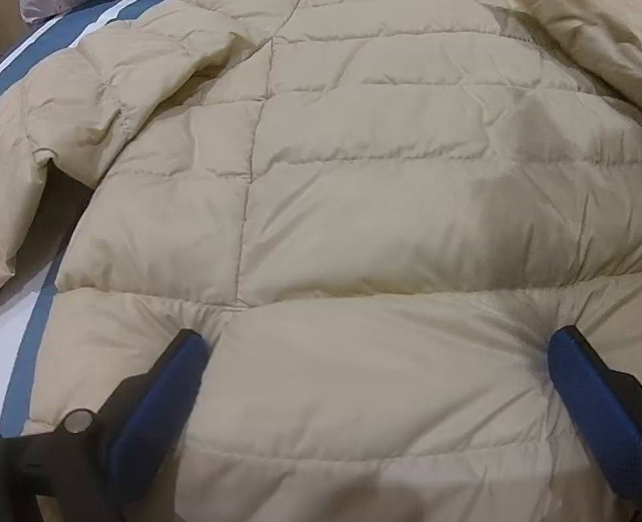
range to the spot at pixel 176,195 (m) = 0.13
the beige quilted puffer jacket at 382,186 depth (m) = 0.12
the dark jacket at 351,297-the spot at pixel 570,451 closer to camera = dark jacket not visible
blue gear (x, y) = not visible
